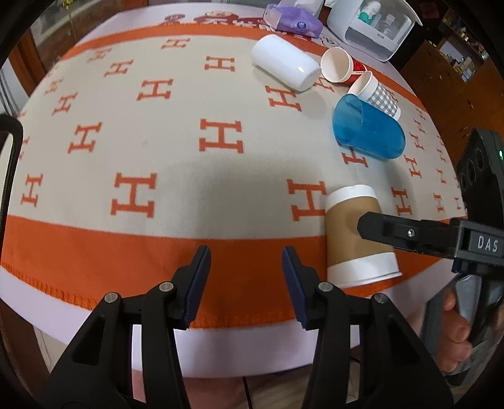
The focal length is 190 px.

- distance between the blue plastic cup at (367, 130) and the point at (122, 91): 32.7 centimeters
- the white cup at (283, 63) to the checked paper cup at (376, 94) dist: 15.6 centimeters
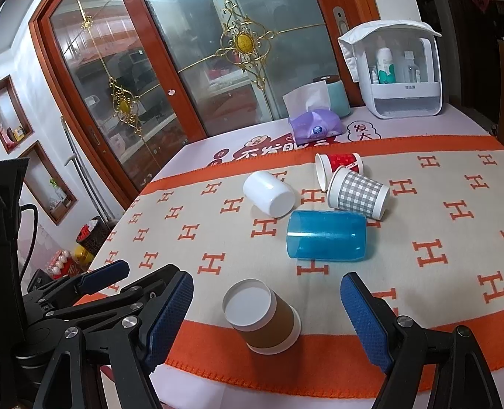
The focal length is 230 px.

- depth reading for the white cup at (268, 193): 39.2 centimeters
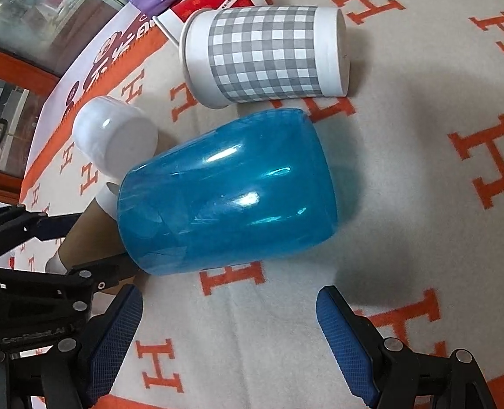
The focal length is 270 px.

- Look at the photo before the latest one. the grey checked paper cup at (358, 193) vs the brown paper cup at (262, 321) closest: The brown paper cup
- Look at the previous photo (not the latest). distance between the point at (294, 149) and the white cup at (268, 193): 26.8 centimeters
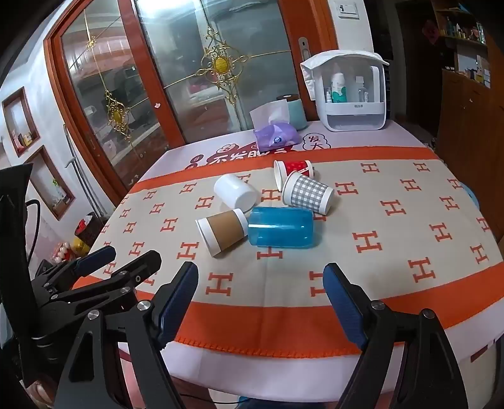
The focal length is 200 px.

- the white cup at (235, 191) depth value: 41.4 centimeters
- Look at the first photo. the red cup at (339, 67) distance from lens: 26.2 centimeters
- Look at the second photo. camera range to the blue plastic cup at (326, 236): 27.8 centimeters
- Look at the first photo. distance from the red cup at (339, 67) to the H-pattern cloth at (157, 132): 32.2 centimeters
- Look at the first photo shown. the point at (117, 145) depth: 17.4 centimeters
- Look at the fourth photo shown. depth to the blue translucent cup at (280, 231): 30.9 centimeters
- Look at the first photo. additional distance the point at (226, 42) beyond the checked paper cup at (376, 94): 5.7 centimeters
